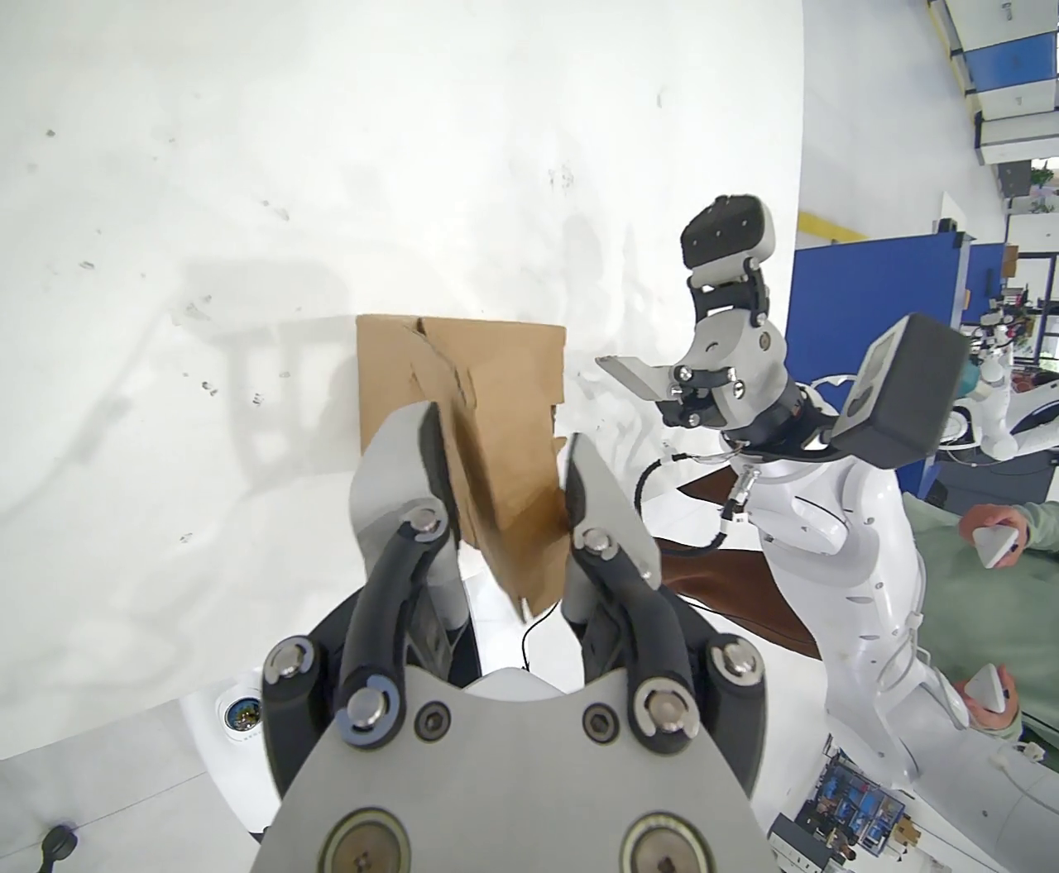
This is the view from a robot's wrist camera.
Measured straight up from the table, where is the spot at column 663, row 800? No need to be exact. 22cm
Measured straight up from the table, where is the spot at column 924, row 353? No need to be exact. 20cm
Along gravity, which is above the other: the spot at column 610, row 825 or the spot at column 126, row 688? The spot at column 610, row 825
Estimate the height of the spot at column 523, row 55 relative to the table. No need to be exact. 0cm
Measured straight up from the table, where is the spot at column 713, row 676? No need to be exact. 21cm
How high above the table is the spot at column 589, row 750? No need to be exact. 21cm
